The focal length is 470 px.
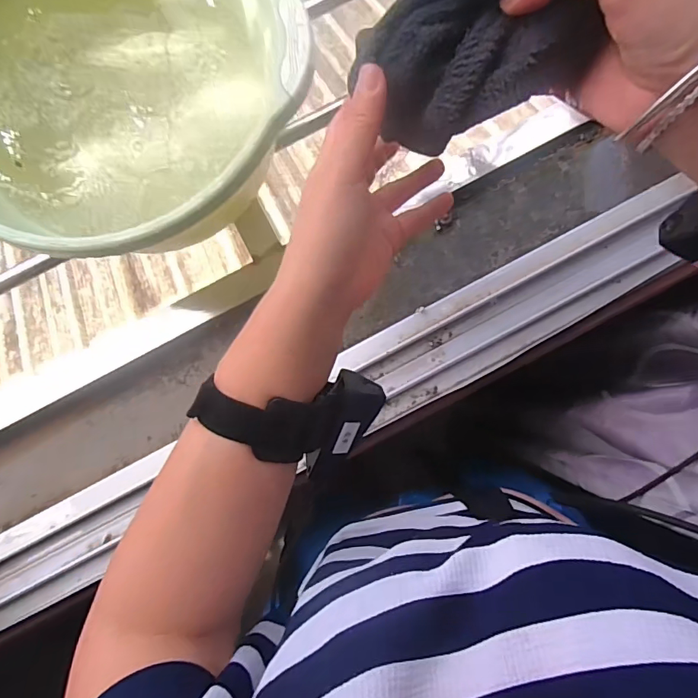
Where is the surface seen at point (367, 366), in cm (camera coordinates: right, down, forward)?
(1.8, 1.5, 40.7)

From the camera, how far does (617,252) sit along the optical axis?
15.01 inches

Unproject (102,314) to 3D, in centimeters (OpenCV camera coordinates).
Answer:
(-84.8, -12.0, 167.1)

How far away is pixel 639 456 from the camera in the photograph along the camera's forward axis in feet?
1.601

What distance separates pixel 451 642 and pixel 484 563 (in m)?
0.040

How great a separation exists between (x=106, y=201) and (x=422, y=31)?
316mm

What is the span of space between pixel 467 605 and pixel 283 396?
13.2 centimetres

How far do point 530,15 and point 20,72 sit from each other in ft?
1.394

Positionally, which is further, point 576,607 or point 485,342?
point 485,342

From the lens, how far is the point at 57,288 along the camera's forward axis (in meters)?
1.748

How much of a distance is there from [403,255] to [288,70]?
0.191 metres

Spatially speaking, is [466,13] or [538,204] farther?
[538,204]

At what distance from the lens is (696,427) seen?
1.438ft

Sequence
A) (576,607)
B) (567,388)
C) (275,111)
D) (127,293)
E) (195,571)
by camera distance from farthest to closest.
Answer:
(127,293) > (567,388) > (275,111) > (195,571) > (576,607)

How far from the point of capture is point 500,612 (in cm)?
19.6

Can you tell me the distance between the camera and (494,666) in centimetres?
18.9

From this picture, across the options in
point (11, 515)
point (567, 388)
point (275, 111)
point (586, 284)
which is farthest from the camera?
point (567, 388)

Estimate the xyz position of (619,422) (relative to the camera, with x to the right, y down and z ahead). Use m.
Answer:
(0.311, 0.083, 0.525)

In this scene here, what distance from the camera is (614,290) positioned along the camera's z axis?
0.382 meters

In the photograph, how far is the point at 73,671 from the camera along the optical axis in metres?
0.238

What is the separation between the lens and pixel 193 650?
0.820 ft

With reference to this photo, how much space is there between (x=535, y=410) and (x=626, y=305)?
38.8 cm

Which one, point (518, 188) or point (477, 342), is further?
point (518, 188)
